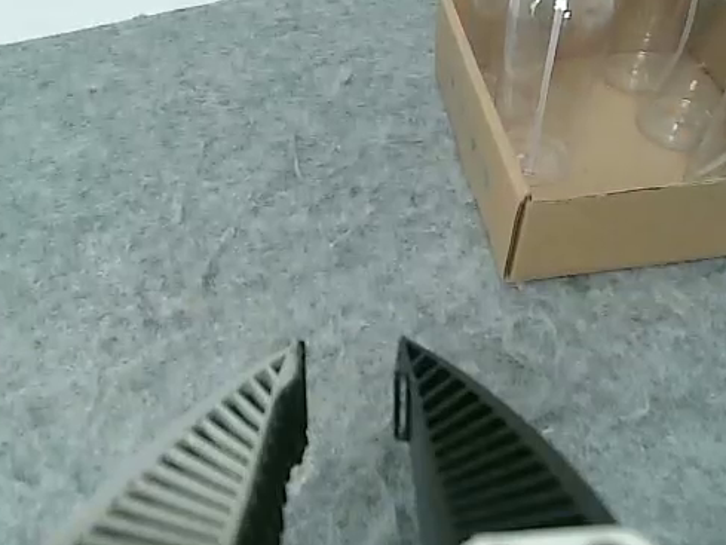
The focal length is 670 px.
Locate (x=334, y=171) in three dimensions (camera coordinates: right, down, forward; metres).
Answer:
(-0.014, -0.051, 0.339)

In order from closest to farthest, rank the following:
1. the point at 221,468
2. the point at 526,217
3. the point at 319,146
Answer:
the point at 221,468
the point at 526,217
the point at 319,146

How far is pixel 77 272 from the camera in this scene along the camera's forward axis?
31.3cm

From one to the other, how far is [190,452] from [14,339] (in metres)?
0.234

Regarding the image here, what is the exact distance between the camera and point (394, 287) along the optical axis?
0.953 ft

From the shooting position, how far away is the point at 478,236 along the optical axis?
0.305m

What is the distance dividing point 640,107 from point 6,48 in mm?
381

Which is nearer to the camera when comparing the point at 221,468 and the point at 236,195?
the point at 221,468

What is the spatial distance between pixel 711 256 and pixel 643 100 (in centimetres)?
11.6

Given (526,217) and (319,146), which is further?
(319,146)

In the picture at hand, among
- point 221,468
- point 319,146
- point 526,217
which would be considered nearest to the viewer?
point 221,468

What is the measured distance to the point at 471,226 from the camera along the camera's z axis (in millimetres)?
310

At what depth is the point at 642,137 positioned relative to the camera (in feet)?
1.124

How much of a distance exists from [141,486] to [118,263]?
0.790 ft

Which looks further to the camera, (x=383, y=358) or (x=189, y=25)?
(x=189, y=25)

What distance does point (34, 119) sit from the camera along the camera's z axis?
38.1 cm

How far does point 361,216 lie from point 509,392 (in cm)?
11.2

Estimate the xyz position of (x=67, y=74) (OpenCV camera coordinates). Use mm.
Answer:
(-176, -118, 402)

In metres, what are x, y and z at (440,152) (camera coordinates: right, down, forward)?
(0.040, -0.062, 0.343)

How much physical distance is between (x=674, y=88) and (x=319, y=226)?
0.207 m

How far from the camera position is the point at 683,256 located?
0.275 m

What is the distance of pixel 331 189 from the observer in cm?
33.1

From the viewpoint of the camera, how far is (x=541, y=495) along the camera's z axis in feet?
0.281
